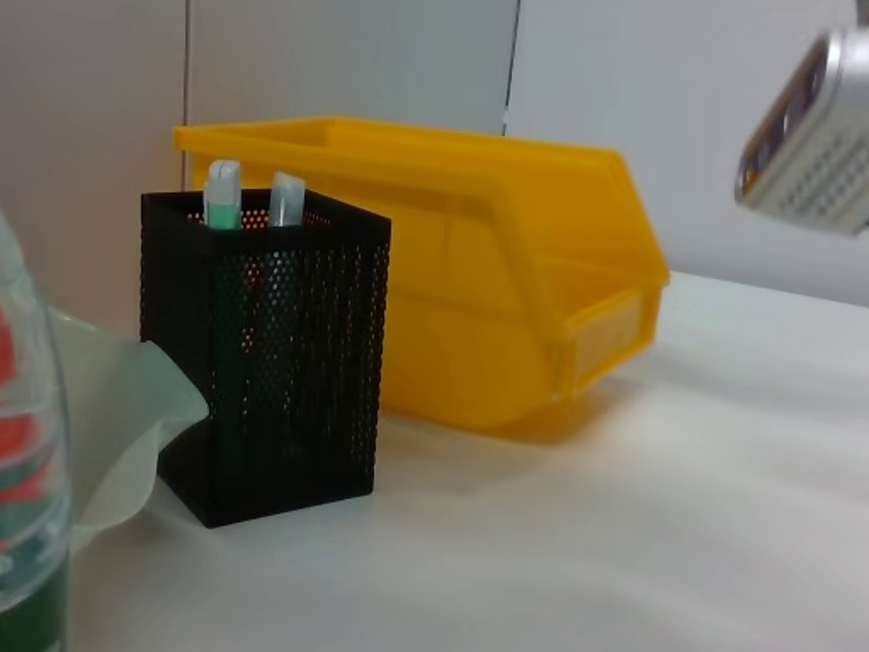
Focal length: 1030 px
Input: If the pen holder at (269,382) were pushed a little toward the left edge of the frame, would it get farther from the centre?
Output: yes
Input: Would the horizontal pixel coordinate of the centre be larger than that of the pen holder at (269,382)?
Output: yes
